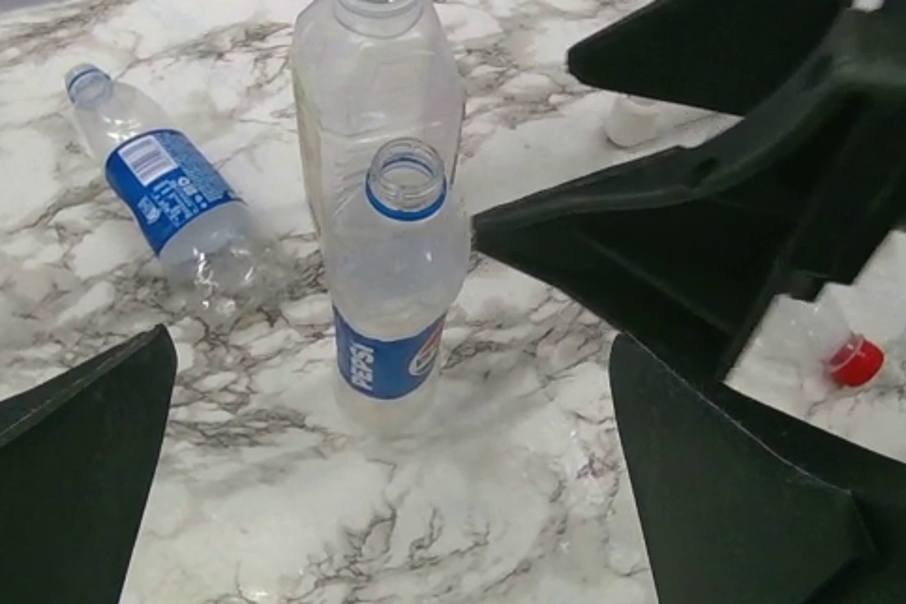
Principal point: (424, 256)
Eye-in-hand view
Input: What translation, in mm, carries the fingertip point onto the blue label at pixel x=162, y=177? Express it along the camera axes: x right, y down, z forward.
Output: (-162, -70, 323)
